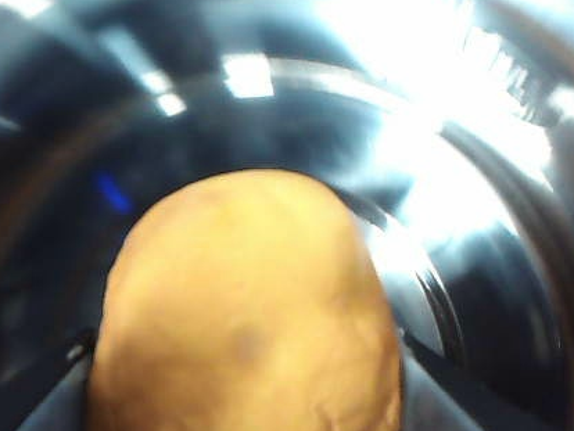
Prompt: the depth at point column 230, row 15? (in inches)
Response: roughly 6 inches

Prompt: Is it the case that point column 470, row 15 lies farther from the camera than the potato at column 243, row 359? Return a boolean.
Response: true

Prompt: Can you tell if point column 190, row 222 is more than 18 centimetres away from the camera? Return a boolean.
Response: false

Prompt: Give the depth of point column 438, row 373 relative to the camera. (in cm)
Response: roughly 10 centimetres

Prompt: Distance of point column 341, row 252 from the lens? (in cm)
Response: roughly 11 centimetres

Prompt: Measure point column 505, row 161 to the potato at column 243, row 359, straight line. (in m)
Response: roughly 0.09 metres

